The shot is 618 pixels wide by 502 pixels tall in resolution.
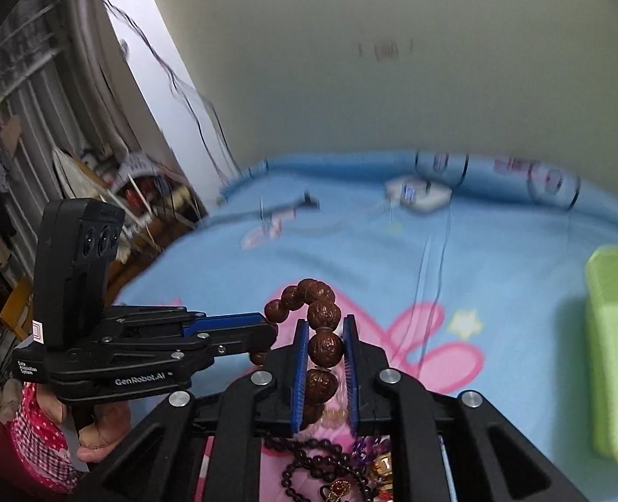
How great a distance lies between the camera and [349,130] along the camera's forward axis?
382 mm

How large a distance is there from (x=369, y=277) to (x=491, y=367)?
0.465 ft

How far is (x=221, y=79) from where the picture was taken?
0.48 metres

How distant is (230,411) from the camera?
0.06m

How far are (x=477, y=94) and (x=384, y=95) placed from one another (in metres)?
0.12

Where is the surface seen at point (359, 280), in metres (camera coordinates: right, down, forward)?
(0.048, 0.028, 0.254)

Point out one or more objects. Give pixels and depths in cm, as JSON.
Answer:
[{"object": "white charger", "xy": [418, 194], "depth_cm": 31.1}]

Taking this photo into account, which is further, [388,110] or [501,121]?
[388,110]

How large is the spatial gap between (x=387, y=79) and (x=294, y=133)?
0.22 metres

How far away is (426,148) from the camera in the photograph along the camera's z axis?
1.032 feet

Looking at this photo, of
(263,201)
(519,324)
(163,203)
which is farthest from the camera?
(163,203)

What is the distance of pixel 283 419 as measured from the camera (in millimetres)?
63

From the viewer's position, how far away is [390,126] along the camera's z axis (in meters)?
0.33

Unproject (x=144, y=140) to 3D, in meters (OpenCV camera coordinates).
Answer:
(-0.524, -0.350, 0.682)

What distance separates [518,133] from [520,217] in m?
0.10

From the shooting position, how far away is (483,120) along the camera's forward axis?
0.762 ft

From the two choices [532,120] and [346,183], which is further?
[346,183]

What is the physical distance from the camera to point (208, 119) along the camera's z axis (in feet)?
2.08
